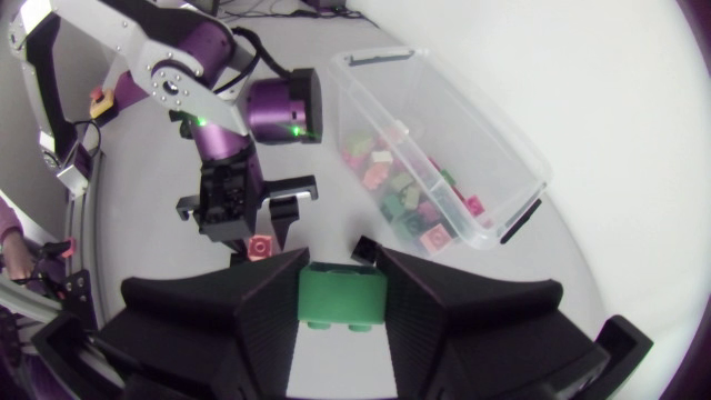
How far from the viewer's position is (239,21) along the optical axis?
72.5 centimetres

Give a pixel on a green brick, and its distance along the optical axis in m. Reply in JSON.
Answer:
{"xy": [343, 297], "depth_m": 0.082}

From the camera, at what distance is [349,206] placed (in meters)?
0.382

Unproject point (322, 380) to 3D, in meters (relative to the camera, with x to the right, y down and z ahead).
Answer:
(-0.028, 0.239, 0.245)

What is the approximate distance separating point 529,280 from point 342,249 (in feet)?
1.137

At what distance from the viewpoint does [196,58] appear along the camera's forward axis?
0.445 ft

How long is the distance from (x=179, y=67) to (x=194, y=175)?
0.285 m

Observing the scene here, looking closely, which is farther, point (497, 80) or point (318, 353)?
point (497, 80)

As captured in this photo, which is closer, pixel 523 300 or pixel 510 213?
pixel 523 300

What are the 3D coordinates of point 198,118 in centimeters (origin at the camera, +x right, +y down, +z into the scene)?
(-12.0, -5.6, 17.5)

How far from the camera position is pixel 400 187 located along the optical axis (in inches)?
11.43

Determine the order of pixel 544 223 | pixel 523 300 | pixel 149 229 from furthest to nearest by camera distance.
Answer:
pixel 544 223 > pixel 149 229 > pixel 523 300

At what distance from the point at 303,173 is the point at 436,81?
0.853 ft

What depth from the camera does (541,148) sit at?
45.2 centimetres

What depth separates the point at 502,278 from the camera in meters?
0.344

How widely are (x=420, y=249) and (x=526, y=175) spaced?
7.04 inches

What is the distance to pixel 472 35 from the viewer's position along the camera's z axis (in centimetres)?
49.5

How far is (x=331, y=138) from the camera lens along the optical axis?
1.483 ft
